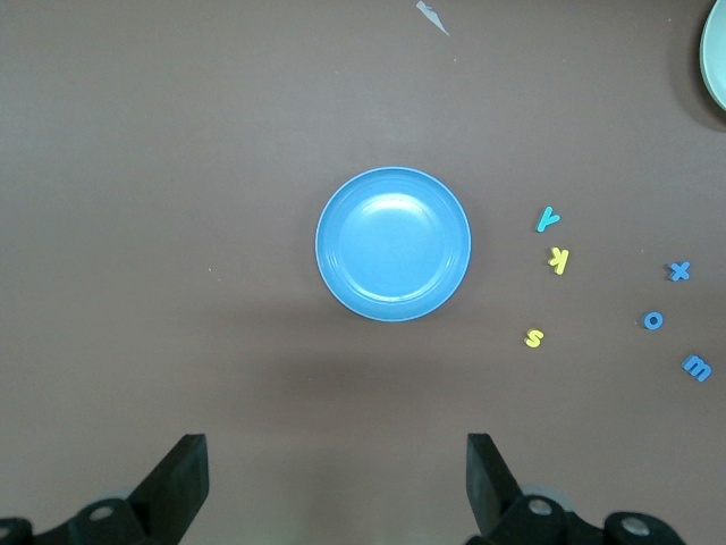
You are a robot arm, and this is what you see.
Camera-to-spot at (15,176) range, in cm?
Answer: 56.8 cm
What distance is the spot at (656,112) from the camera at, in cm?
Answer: 56.1 cm
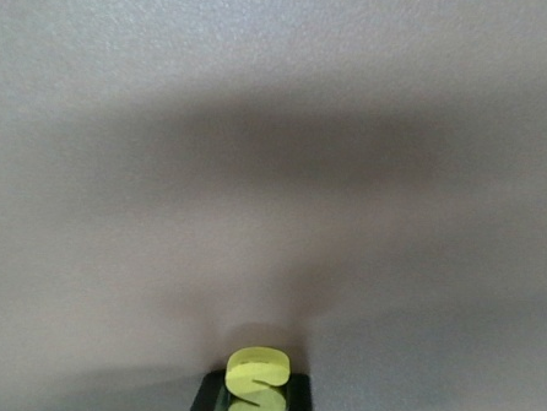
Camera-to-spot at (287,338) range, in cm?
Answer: 14.9 cm
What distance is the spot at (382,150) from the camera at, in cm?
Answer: 13.1 cm
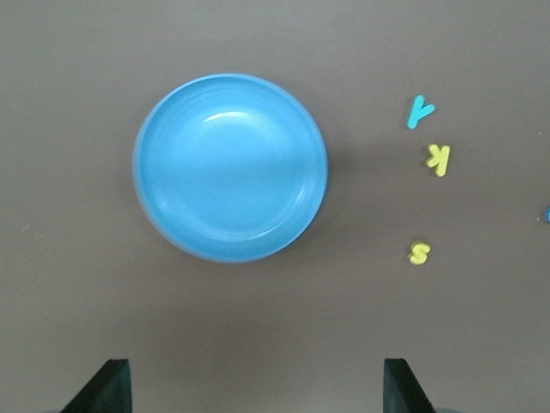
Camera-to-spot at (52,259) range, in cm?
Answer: 49.7 cm
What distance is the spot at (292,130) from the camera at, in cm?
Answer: 44.4 cm
